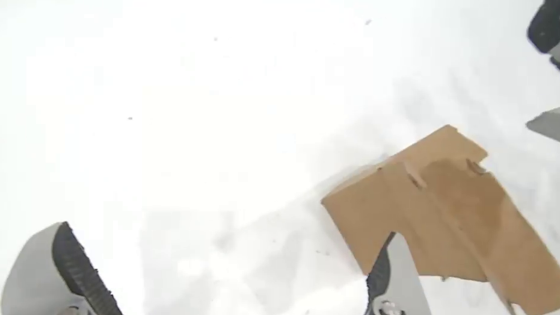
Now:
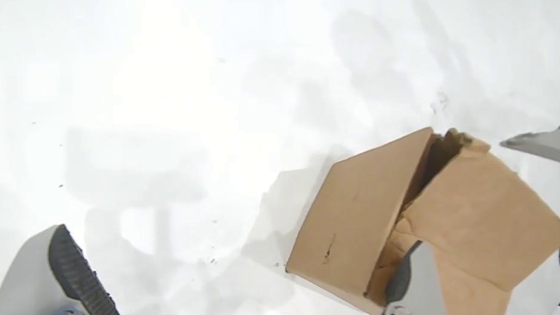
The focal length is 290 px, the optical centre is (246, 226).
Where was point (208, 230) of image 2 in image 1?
[272, 220]
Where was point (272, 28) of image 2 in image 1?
[320, 99]
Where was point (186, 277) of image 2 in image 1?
[255, 250]
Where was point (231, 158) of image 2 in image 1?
[290, 176]
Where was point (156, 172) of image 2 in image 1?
[243, 179]
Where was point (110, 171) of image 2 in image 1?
[216, 176]
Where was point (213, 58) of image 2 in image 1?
[282, 115]
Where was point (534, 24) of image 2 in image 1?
[531, 95]
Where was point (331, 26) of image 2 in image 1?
[360, 99]
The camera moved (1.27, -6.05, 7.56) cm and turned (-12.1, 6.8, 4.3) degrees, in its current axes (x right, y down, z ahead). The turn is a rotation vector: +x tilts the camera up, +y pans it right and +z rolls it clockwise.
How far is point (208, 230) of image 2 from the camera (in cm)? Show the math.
Same point in image 1: (272, 220)
Lens distortion: small
Without the rotation = (272, 220) rotated by (12.1, -6.8, -4.3) degrees = (235, 157)
Disparity in y = 157 - 230 = -73 px
Pixels from centre = 157 - 226 = -69 px
Depth = (focal length × move down - pixels from centre × move ahead) / disparity = (290 × (-6.05) - (-69) × 7.56) / (-73) = (-1754.5 - (-521.64)) / (-73) = -1232.86 / (-73) = 16.9 cm
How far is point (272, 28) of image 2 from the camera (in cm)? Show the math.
Same point in image 1: (320, 99)
Lens distortion: too large to triangulate
Depth ≈ 17.7 cm
